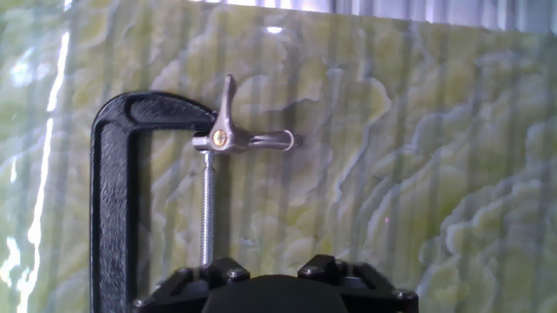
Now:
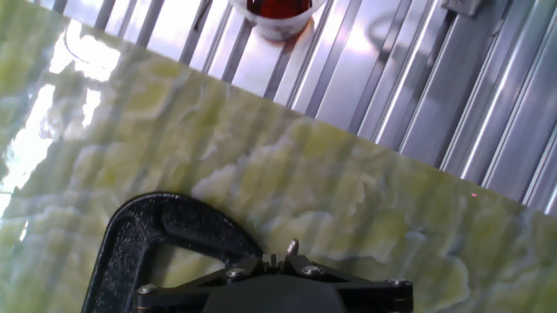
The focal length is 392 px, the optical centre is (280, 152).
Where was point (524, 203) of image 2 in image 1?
[408, 20]
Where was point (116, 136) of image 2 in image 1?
[77, 64]
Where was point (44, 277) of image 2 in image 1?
[53, 195]
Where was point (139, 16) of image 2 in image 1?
out of view
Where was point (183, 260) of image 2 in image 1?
[161, 147]
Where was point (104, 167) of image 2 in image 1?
[75, 92]
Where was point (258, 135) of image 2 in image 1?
[188, 30]
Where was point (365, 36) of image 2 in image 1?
out of view
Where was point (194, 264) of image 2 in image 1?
[170, 147]
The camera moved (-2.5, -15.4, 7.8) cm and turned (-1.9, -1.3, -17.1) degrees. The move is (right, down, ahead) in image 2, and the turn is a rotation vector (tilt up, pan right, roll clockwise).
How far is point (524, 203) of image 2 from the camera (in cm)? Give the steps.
In image 1: (408, 20)
Lens distortion: small
With the camera's turn undone = (408, 20) rotated by (1.9, 1.3, 17.1) degrees = (455, 50)
Disparity in y = 50 - 203 = -153 px
Pixels from centre = 50 - 152 = -102 px
Depth = (focal length × move down - pixels from centre × move ahead) / disparity = (392 × (-15.4) - (-102) × 7.8) / (-153) = (-6036.8 - (-795.6)) / (-153) = -5241.2 / (-153) = 34.3 cm
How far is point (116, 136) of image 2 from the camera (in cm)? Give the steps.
In image 1: (77, 64)
Lens distortion: small
With the camera's turn undone = (77, 64) rotated by (1.9, 1.3, 17.1) degrees = (123, -3)
Disparity in y = -3 - 136 = -139 px
Pixels from centre = -3 - 152 = -155 px
Depth = (focal length × move down - pixels from centre × move ahead) / disparity = (392 × (-15.4) - (-155) × 7.8) / (-139) = (-6036.8 - (-1209)) / (-139) = -4827.8 / (-139) = 34.7 cm
